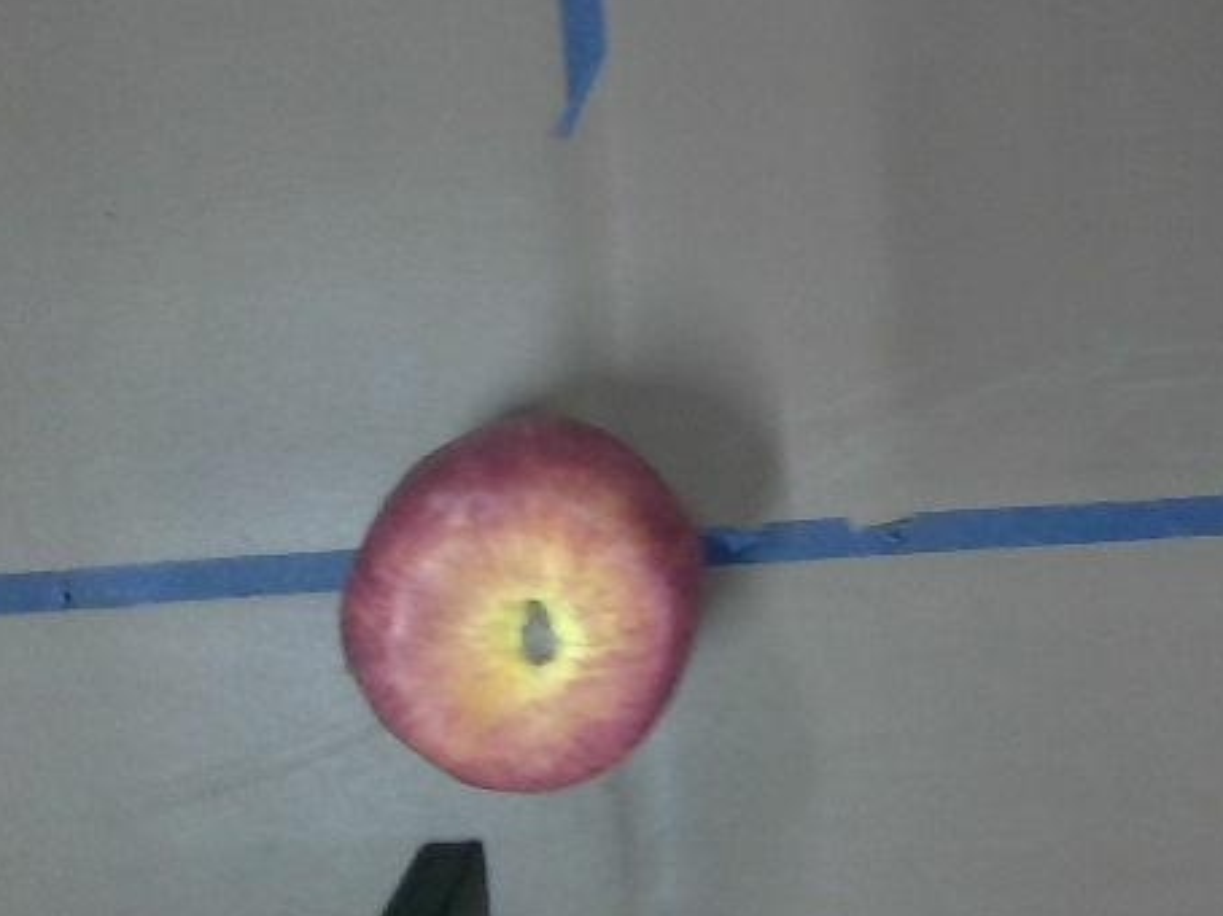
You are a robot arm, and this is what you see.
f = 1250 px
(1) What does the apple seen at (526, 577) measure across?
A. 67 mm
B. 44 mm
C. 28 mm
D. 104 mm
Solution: A. 67 mm
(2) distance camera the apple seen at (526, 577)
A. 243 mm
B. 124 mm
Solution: A. 243 mm
